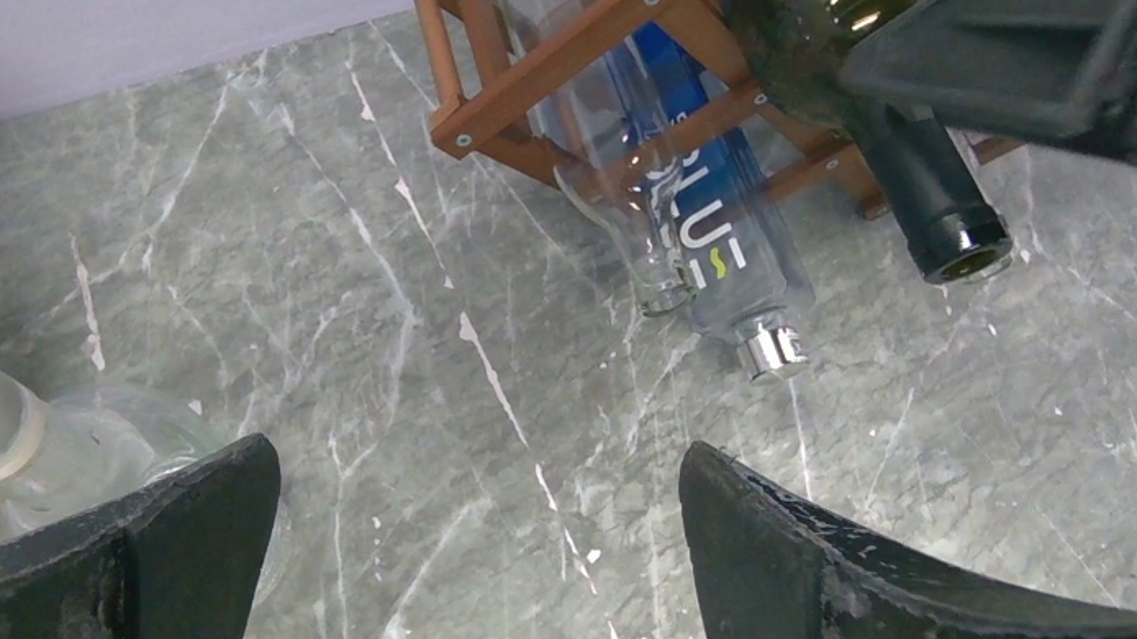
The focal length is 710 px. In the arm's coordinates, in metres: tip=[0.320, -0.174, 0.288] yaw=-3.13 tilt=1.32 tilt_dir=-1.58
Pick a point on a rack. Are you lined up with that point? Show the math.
Rack: pixel (551, 51)
Spot straight below the gripper: (457, 601)
Gap right in the image ≈ 0.028 m
Gap up in the image ≈ 0.200 m
Image right, in the arm's axes = (cos(yaw), sin(yaw)) = (cos(-3.13), sin(-3.13)) = (-1.000, -0.012)
Image up, in the arm's axes = (-sin(yaw), cos(yaw)) = (0.012, -1.000)
Move = gap right × image right + gap up × image up = 0.028 × (-1.000, -0.012) + 0.200 × (0.012, -1.000) = (-0.026, -0.200) m
Goal = tip + move = (0.320, -0.174) + (-0.026, -0.200) = (0.294, -0.374) m
Length of the move = √((-0.026)² + (-0.200)²) = 0.202 m
Lined up (within 0.02 m)? 0.202 ≥ 0.02, so no
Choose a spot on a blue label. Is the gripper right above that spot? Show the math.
Blue label: pixel (715, 248)
Spot straight below the gripper: (457, 601)
Gap right in the image ≈ 0.135 m
Gap up in the image ≈ 0.180 m
Image right, in the arm's axes = (cos(yaw), sin(yaw)) = (cos(-3.13), sin(-3.13)) = (-1.000, -0.012)
Image up, in the arm's axes = (-sin(yaw), cos(yaw)) = (0.012, -1.000)
Move = gap right × image right + gap up × image up = 0.135 × (-1.000, -0.012) + 0.180 × (0.012, -1.000) = (-0.133, -0.182) m
Goal = tip + move = (0.320, -0.174) + (-0.133, -0.182) = (0.187, -0.356) m
Length of the move = √((-0.133)² + (-0.182)²) = 0.225 m
Lined up (within 0.02 m)? 0.225 ≥ 0.02, so no
